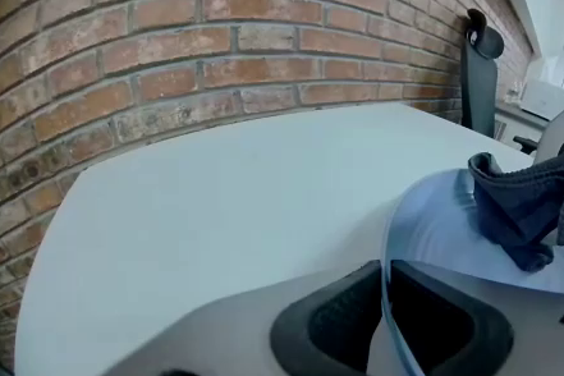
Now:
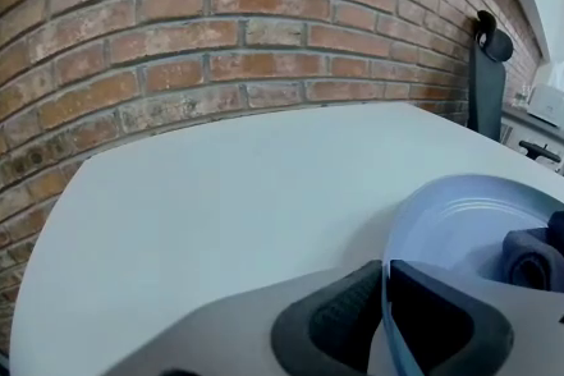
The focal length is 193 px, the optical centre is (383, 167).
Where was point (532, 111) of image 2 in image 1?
[525, 107]
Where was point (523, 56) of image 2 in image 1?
[514, 53]
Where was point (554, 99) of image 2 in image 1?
[546, 93]
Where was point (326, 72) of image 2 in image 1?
[319, 75]
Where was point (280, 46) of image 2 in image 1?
[273, 51]
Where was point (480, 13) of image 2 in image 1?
[470, 11]
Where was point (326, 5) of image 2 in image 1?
[317, 9]
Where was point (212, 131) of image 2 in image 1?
[208, 137]
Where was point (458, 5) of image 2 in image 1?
[448, 4]
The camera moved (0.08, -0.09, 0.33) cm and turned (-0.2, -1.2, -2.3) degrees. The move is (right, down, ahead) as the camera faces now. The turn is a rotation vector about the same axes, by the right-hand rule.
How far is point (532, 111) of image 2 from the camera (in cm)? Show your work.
Same point in image 1: (525, 107)
Lens distortion: too large to triangulate
Depth ≈ 116.3 cm
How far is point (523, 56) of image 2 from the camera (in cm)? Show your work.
Same point in image 1: (514, 53)
Lens distortion: too large to triangulate
Depth ≈ 134.7 cm
